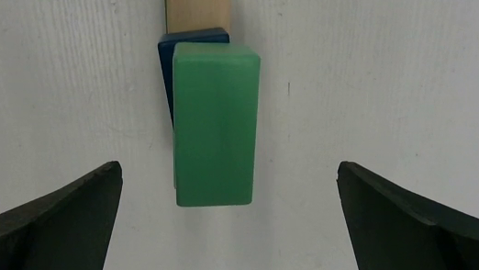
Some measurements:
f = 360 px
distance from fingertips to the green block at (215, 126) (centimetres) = 2.9
